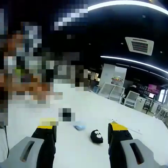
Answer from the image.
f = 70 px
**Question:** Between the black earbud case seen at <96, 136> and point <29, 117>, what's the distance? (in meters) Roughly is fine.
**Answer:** 0.33 meters.

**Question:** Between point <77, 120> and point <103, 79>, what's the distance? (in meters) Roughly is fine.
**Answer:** 5.33 meters.

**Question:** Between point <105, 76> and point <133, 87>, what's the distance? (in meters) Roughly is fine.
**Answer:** 3.25 meters.

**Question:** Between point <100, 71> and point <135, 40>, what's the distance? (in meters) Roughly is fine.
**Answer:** 4.26 meters.

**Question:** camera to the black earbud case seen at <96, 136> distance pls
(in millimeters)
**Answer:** 239 millimeters.

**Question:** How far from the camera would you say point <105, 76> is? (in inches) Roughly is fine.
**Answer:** 210 inches.

